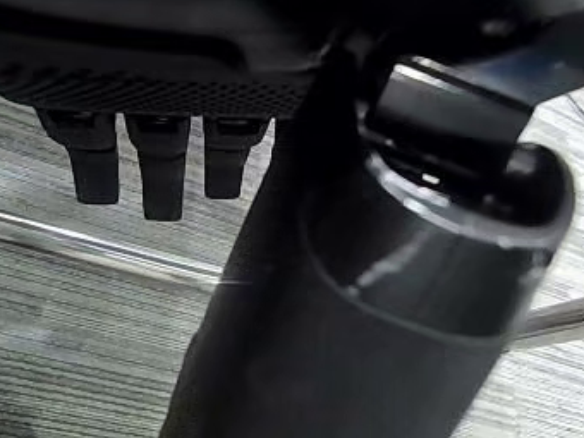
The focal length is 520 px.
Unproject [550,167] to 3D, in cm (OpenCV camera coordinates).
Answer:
(3.1, -0.6, 6.9)

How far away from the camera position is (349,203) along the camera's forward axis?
0.055 metres

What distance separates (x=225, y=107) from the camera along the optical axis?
0.080 m

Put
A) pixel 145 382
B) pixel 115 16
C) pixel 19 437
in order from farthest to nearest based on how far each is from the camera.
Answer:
pixel 145 382
pixel 19 437
pixel 115 16

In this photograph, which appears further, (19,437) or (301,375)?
(19,437)

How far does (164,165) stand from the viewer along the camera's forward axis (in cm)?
14.3

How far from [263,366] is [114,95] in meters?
0.044

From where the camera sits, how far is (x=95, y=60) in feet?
0.206

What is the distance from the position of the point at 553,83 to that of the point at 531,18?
1.2 cm

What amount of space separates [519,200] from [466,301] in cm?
1.4

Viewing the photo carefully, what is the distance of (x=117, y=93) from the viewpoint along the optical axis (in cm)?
7.3

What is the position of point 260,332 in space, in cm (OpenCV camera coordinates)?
(-0.4, 1.4, 6.2)

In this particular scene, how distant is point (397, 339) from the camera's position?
5.6cm

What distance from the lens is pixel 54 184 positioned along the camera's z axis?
0.594m

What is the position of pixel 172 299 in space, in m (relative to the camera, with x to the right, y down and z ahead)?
(-0.146, 0.098, 0.618)

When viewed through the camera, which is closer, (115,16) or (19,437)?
(115,16)

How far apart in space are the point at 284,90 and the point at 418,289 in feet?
0.113

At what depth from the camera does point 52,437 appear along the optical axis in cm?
50.8

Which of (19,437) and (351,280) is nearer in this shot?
(351,280)

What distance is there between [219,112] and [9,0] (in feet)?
0.119

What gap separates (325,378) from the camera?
0.060m

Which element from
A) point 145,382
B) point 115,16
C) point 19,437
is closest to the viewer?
point 115,16

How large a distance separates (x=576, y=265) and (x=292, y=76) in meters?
1.050
